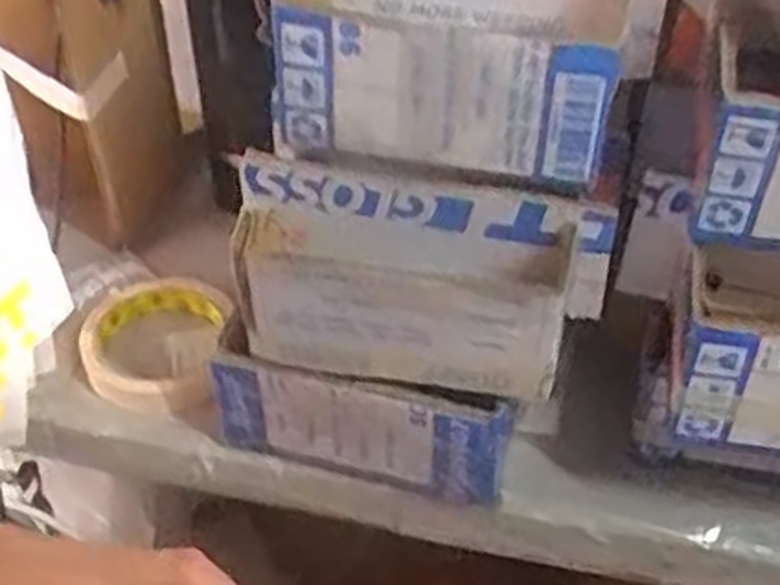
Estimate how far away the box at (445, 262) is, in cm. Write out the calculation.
Endpoints: (231, 247), (601, 305)
True span ≈ 18.0 cm
Span in the image = sqrt((601 - 231)^2 + (305 - 247)^2) = 375 px
Focal length ≈ 1100 px
Depth = focal length * true span / span in the image = 1100 * 18.0 / 375 = 52.8 cm
